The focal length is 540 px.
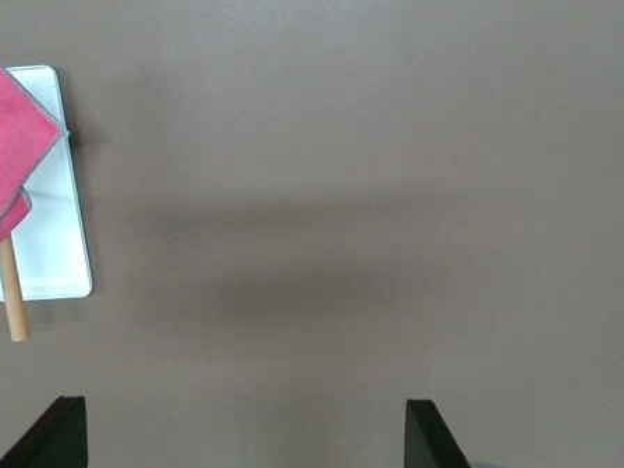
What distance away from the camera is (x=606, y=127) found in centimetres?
53.7

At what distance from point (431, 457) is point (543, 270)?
1.643 feet

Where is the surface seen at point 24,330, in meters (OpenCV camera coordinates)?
(-0.257, 0.087, 0.472)

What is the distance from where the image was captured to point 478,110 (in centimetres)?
52.9

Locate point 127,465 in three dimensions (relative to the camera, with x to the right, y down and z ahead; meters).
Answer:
(-0.216, 0.271, 0.631)

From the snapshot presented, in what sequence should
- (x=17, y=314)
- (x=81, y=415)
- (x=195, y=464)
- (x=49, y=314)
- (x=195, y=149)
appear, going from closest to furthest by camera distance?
(x=81, y=415) → (x=17, y=314) → (x=195, y=149) → (x=49, y=314) → (x=195, y=464)

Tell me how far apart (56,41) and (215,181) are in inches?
8.03

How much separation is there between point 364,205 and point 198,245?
17.6cm

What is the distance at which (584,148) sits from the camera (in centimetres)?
54.2

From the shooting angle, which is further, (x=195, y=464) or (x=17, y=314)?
(x=195, y=464)

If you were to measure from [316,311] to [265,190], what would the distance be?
14.2cm

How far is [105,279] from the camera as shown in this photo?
0.57 metres

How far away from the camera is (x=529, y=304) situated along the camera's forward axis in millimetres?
588

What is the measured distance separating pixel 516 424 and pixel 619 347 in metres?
0.14

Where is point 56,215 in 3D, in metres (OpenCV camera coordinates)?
(-0.262, -0.019, 0.539)

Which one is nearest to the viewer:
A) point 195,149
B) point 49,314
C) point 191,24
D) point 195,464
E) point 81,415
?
point 81,415

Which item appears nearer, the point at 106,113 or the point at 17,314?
the point at 17,314

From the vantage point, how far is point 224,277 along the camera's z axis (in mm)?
569

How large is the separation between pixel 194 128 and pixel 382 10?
213 millimetres

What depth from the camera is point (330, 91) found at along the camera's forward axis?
51.9 centimetres

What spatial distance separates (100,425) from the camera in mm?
615

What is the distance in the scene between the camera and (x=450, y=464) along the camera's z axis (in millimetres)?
120

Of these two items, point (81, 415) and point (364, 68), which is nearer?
point (81, 415)
